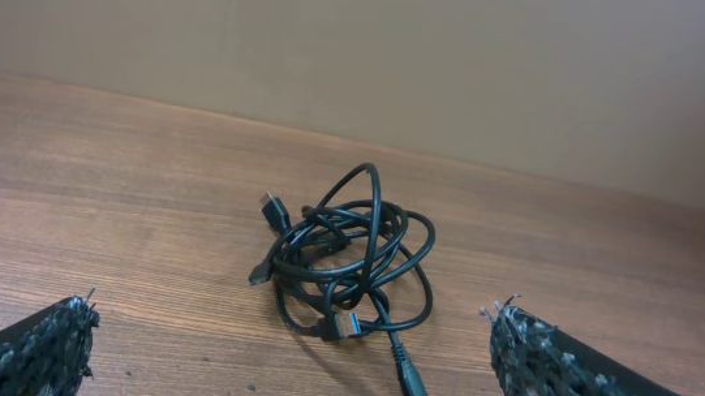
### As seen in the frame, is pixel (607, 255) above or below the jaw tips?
In the frame, pixel (607, 255) is above the jaw tips.

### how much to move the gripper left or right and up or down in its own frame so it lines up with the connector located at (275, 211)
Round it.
The gripper should go 2 centimetres left and 13 centimetres down.

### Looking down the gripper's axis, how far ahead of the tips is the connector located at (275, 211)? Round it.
27 centimetres in the pointing direction.

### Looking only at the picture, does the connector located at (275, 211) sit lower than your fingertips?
No.

